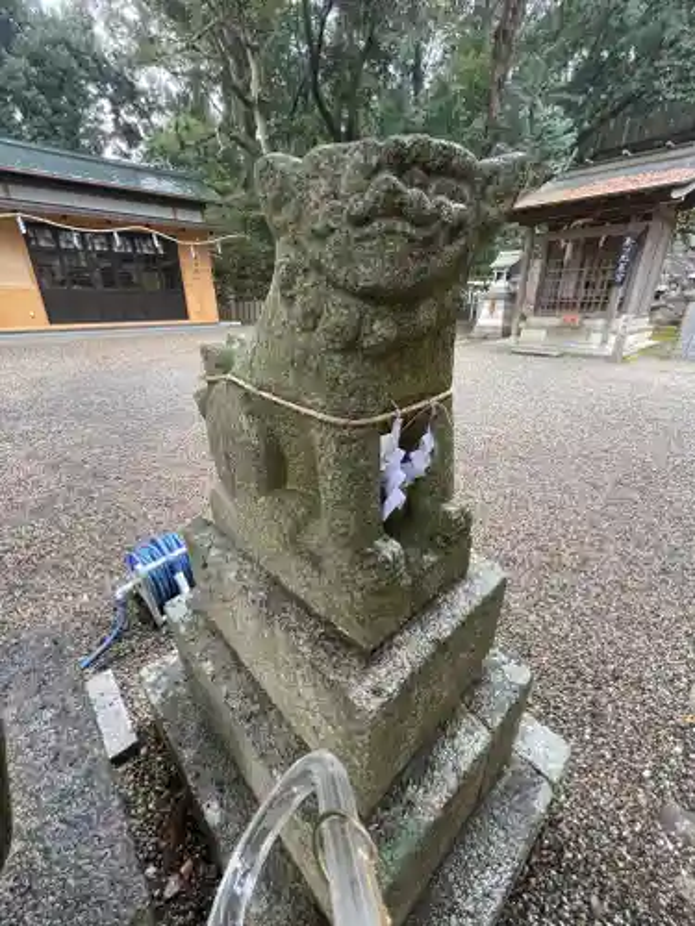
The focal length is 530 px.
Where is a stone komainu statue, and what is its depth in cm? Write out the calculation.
Location: (351, 369)
Edges: (321, 613), (388, 139)
Size in the image = sqrt((388 - 321)**2 + (613 - 139)**2) = 479 px
Physical size ~ 71.9 cm
Depth = focal length * physical size / size in the image = 530 * 71.9 / 479 = 79.6 cm
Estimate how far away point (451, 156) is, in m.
0.711
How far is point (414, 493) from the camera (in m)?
0.978
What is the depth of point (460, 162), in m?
0.720
